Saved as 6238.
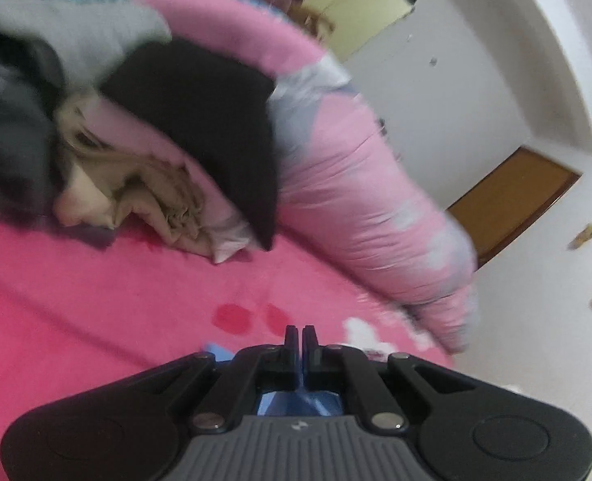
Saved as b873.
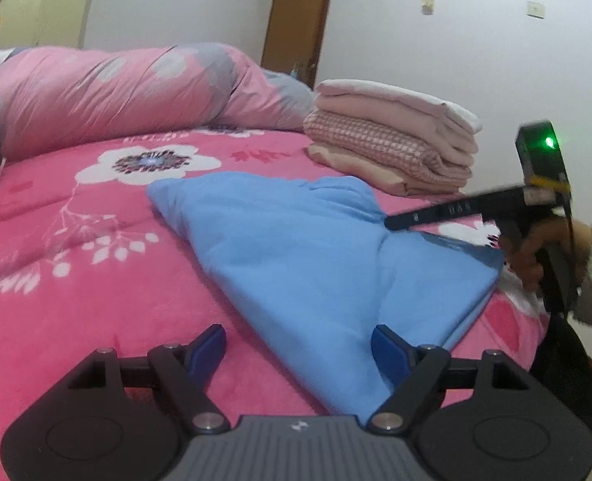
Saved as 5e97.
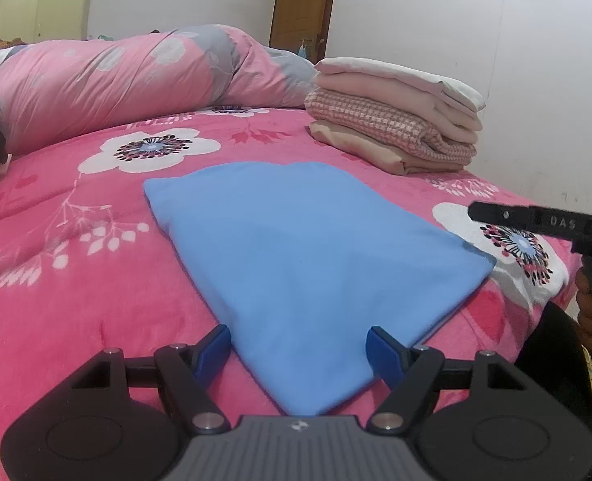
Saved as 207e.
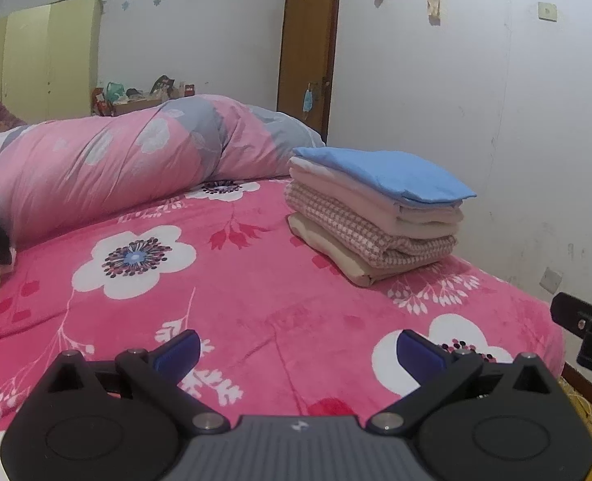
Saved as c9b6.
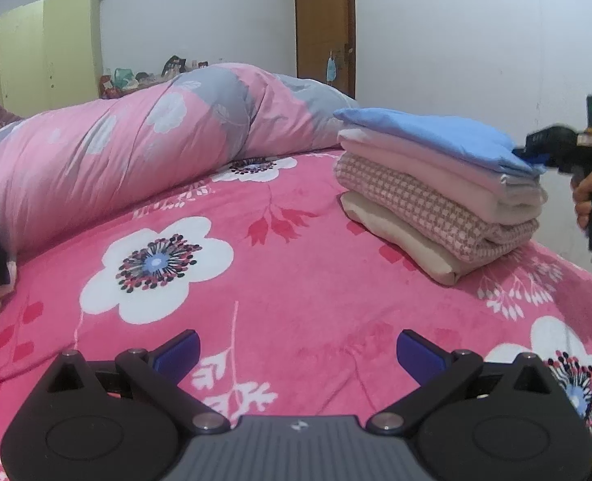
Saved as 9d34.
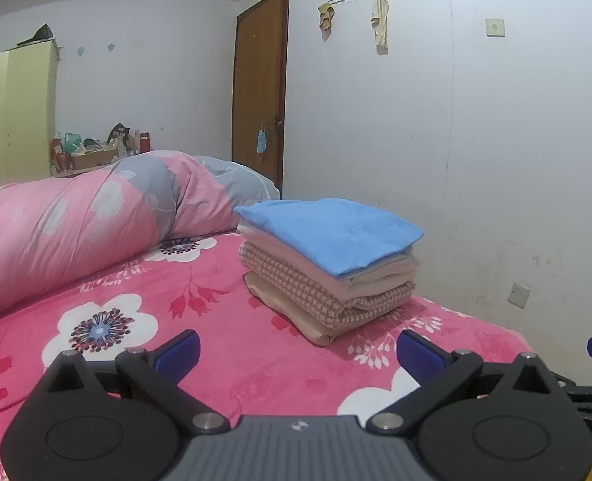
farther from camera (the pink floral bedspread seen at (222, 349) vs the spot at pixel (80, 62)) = spot at pixel (80, 62)
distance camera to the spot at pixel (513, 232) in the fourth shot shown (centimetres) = 104.4
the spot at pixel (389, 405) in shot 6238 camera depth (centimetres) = 6.3
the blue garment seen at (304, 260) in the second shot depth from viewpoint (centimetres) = 18.2
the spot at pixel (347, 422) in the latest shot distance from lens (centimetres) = 5.8
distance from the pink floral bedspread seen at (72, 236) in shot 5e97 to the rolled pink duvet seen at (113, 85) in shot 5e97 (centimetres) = 49.9
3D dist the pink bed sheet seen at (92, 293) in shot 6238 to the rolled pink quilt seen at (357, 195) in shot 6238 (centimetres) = 40.2
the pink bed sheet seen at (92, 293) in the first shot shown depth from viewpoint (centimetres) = 19.0
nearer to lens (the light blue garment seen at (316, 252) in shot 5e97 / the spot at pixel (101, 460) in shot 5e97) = spot at pixel (101, 460) in shot 5e97
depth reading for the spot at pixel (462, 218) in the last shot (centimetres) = 116.4
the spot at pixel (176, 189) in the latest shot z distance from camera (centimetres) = 83.3
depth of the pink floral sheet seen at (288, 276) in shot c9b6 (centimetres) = 39.3
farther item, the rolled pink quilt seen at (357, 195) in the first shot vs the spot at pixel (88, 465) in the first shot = rolled pink quilt seen at (357, 195) in the first shot
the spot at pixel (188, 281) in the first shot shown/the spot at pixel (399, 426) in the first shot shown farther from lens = spot at pixel (188, 281) in the first shot shown
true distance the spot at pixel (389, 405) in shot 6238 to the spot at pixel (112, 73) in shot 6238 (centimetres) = 23.3
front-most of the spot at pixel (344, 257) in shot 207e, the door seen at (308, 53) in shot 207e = spot at pixel (344, 257) in shot 207e
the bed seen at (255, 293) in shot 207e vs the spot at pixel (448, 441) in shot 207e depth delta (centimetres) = 41.0
